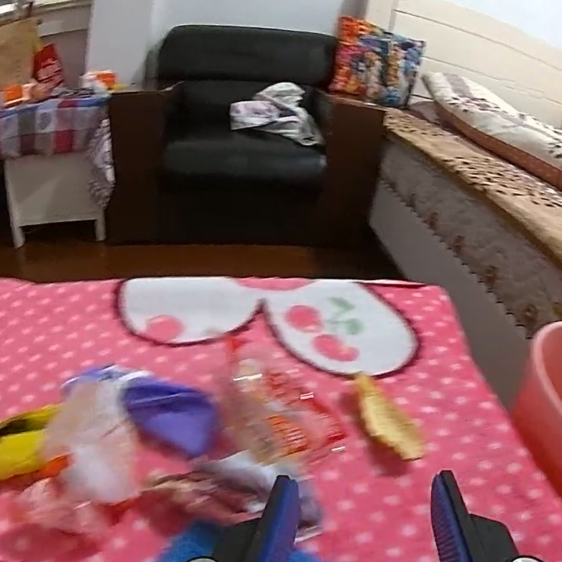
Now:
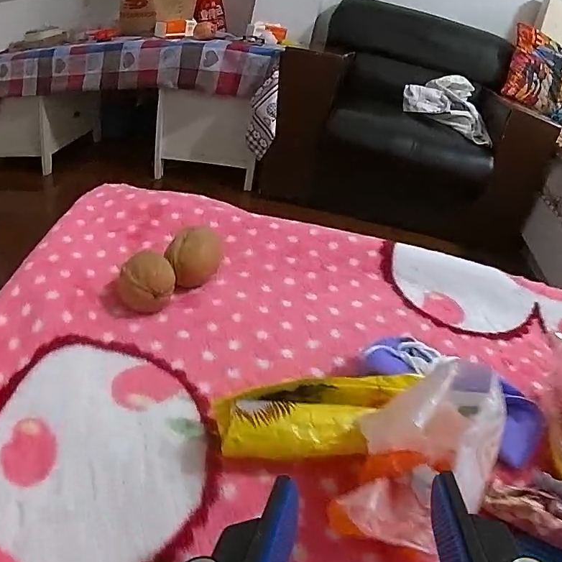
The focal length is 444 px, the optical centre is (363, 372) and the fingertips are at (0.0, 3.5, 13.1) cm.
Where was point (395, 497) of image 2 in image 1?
[58, 494]
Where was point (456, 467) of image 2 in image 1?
[75, 462]
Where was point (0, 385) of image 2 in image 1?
out of view
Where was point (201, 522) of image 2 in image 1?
out of view
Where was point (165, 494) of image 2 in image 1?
out of view
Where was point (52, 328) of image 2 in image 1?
out of view
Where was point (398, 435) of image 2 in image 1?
[46, 446]
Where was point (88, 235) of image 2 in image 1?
out of view
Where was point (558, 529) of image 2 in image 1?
[199, 505]
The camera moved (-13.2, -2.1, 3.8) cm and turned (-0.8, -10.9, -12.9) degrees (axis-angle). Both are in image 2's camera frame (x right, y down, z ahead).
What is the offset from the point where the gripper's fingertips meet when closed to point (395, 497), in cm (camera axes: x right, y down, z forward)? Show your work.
Match in image 1: (58, 494)
Lens distortion: too large to triangulate
Depth by eye ≈ 15.2 cm
Right of the camera = (x - centre x) * depth / focal length = (395 - 363) * 15.2 / 444 = 1.1 cm
Down from the camera = (y - centre y) * depth / focal length = (497 - 372) * 15.2 / 444 = 4.3 cm
From the fingertips = (right, down, depth) - fingertips = (1.1, 4.3, 15.2) - (0.0, 3.5, 13.1) = (1.1, 0.8, 2.1) cm
Between the fingers? no
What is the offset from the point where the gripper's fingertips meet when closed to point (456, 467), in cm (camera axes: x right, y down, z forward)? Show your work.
Match in image 1: (75, 462)
Lens distortion: too large to triangulate
Depth by eye ≈ 14.9 cm
Right of the camera = (x - centre x) * depth / focal length = (456 - 363) * 14.9 / 444 = 3.1 cm
Down from the camera = (y - centre y) * depth / focal length = (467 - 372) * 14.9 / 444 = 3.2 cm
From the fingertips = (right, down, depth) - fingertips = (3.1, 3.2, 14.9) - (0.0, 3.5, 13.1) = (3.1, -0.3, 1.8) cm
Between the fingers? no
